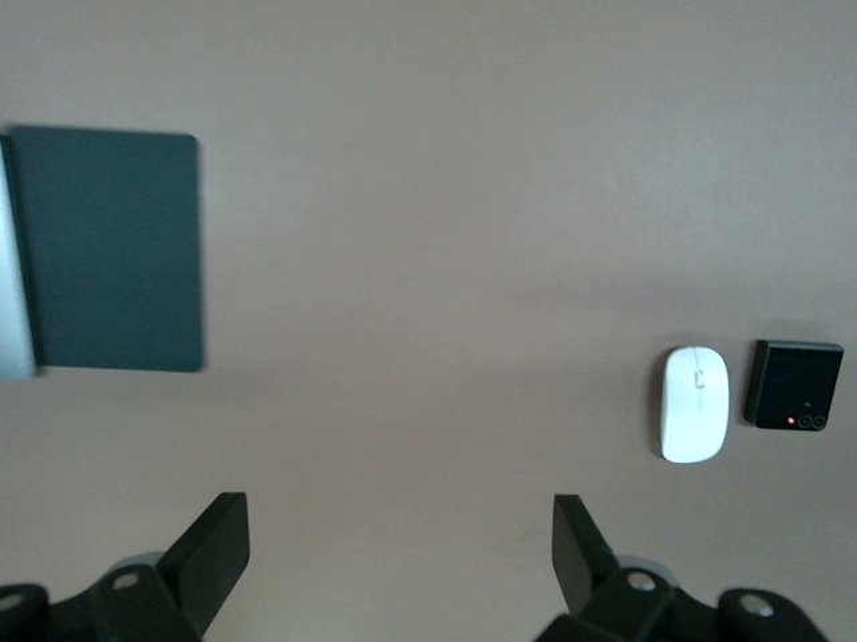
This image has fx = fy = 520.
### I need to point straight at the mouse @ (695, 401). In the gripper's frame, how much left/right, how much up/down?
247 mm right / 32 mm down.

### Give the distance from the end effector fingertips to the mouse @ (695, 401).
About 390 mm.

